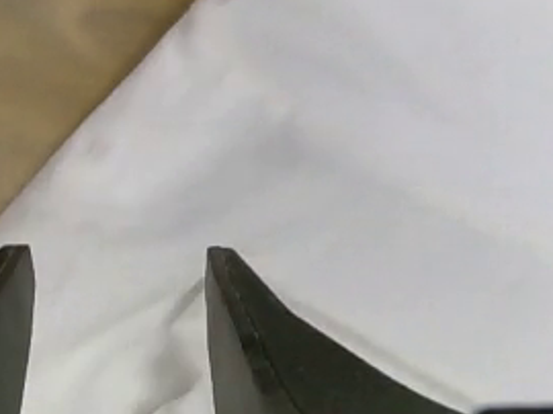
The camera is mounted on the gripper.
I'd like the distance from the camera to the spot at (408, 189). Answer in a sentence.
The camera is separated from the spot at (408, 189) by 26.9 centimeters.

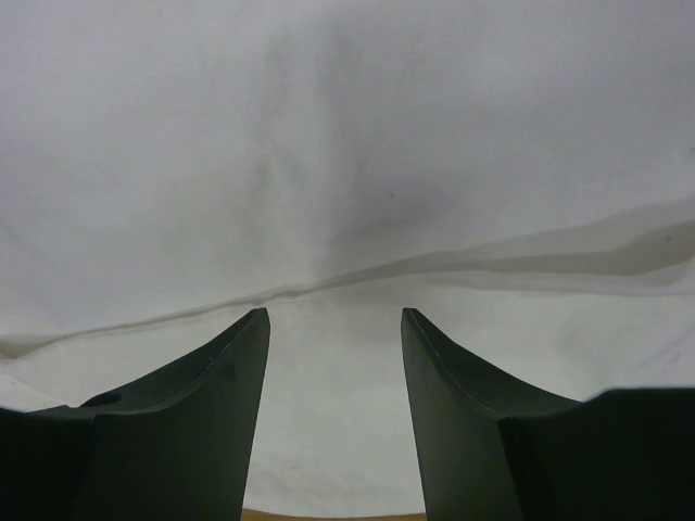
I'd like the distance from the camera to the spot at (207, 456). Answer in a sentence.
The camera is separated from the spot at (207, 456) by 8.8 centimeters.

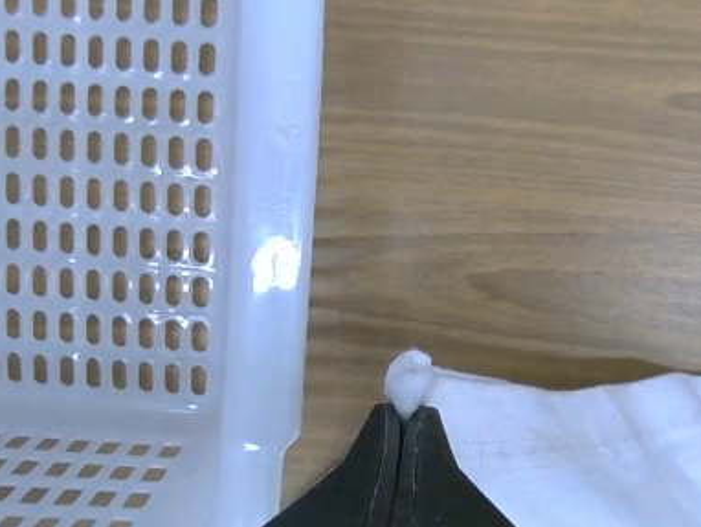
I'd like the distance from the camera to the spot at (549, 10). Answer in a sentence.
The camera is separated from the spot at (549, 10) by 24.7 centimeters.

